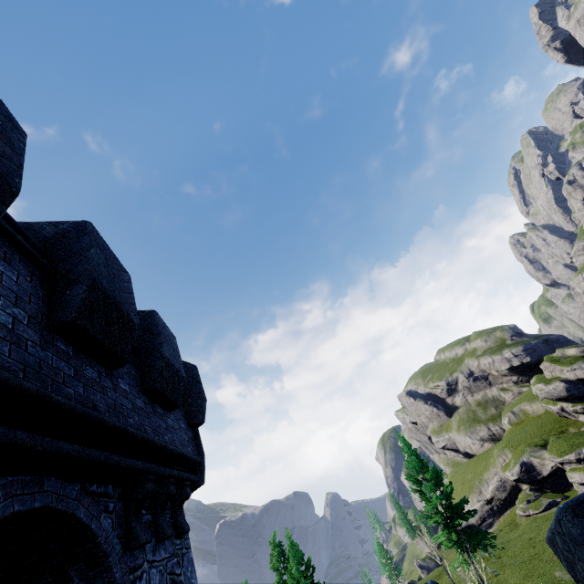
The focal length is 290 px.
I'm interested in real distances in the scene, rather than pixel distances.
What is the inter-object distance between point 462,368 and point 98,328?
284 feet

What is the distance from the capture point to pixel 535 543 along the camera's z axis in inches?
1342

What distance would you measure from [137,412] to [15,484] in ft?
7.03

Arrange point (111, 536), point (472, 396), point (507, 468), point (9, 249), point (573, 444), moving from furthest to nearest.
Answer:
point (472, 396)
point (507, 468)
point (573, 444)
point (111, 536)
point (9, 249)

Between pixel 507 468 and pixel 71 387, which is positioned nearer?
pixel 71 387

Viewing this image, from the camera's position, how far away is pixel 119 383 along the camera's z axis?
15.0 ft

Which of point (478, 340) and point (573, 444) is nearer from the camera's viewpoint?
point (573, 444)

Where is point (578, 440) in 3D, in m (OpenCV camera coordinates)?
(38.21, 19.80, 39.00)

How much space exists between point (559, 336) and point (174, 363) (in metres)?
86.6

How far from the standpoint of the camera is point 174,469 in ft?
19.3

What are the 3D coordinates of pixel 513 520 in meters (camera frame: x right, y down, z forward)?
(32.37, 33.44, 42.72)

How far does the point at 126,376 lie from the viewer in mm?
4898

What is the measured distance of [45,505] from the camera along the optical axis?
289 cm

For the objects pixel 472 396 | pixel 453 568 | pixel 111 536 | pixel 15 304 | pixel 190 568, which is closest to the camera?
pixel 15 304

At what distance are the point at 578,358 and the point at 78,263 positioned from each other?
6041 centimetres

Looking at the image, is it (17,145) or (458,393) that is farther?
(458,393)

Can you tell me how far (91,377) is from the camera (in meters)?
3.81

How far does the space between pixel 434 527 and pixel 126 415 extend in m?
103

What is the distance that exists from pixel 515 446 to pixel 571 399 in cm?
1251

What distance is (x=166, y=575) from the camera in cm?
480

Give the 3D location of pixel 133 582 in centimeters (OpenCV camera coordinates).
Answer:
(-212, 390, 392)

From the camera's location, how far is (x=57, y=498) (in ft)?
10.0

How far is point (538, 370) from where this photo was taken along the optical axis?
209 feet
